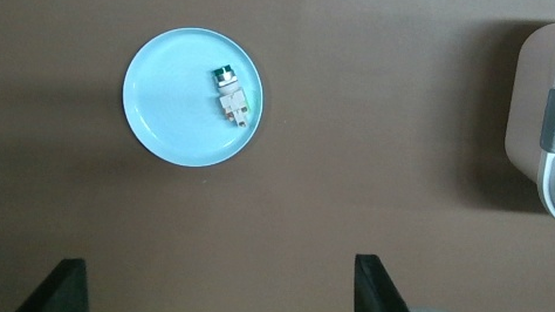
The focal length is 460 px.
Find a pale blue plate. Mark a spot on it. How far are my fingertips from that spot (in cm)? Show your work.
Where the fingertips would meet: at (223, 267), depth ≈ 16.4 cm
Pale blue plate: at (176, 119), depth ≈ 61.2 cm
Forward = object depth − fingertip depth = 61.2 − 16.4 = 44.8 cm
Right of the fingertips ≈ -9.2 cm
Down from the fingertips ≈ -3.1 cm
Total distance = √(forward² + right² + down²) = √(44.8² + (-9.2)² + (-3.1)²) = 45.8 cm
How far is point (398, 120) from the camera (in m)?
0.602
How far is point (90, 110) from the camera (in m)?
0.619
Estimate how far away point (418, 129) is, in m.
0.603
